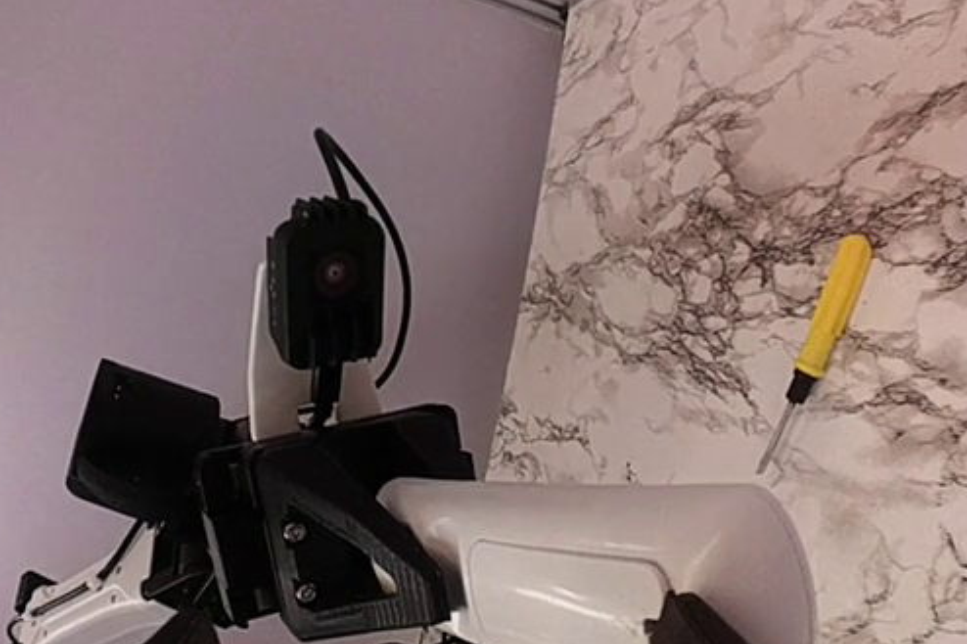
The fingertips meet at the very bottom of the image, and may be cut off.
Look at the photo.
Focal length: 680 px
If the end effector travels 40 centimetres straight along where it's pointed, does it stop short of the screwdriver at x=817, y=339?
No
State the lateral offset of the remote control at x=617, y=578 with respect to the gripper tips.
Right 3.2 centimetres
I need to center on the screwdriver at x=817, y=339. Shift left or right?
Right
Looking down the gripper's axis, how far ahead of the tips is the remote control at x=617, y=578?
1.5 centimetres
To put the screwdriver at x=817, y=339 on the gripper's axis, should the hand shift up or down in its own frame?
Down
